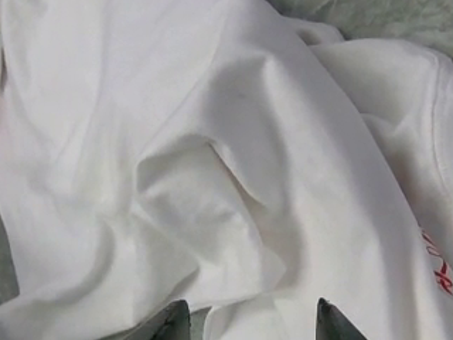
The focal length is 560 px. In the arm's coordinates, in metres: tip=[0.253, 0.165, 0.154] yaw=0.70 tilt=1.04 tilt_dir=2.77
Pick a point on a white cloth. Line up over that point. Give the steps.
White cloth: pixel (228, 157)
Going straight down, the gripper lands at: (435, 284)
Error right in the image ≈ -0.078 m
Error up in the image ≈ 0.056 m
Image right, in the arm's axes = (cos(yaw), sin(yaw)) = (cos(0.70), sin(0.70)) = (0.765, 0.644)
Image up, in the arm's axes = (-sin(yaw), cos(yaw)) = (-0.644, 0.765)
Move = error right × image right + error up × image up = -0.078 × (0.765, 0.644) + 0.056 × (-0.644, 0.765) = (-0.096, -0.007) m
New position = tip + move = (0.253, 0.165) + (-0.096, -0.007) = (0.157, 0.158) m
Distance to move = √((-0.096)² + (-0.007)²) = 0.096 m
Already lined up (within 0.02 m)? 0.096 ≥ 0.02, so no
